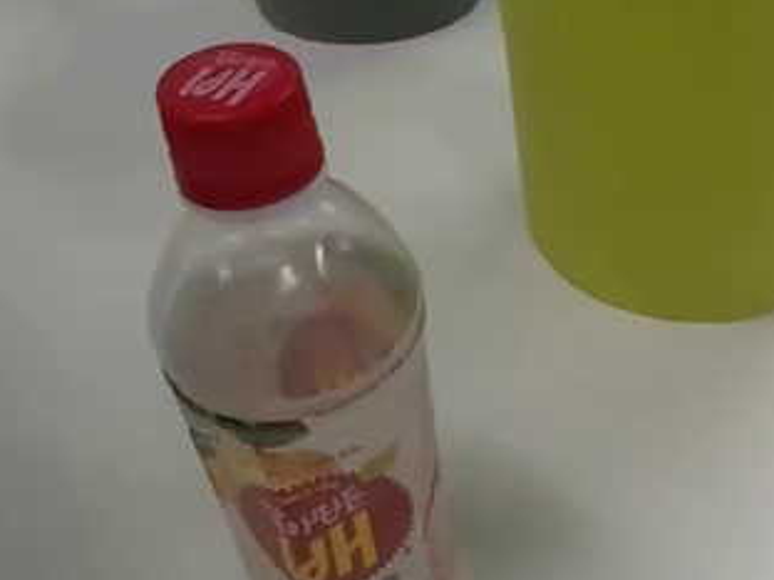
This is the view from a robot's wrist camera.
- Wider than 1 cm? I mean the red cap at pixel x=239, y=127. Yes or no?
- Yes.
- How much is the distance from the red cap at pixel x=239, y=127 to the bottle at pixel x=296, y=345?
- About 5 cm.
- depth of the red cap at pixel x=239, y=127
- About 19 cm.
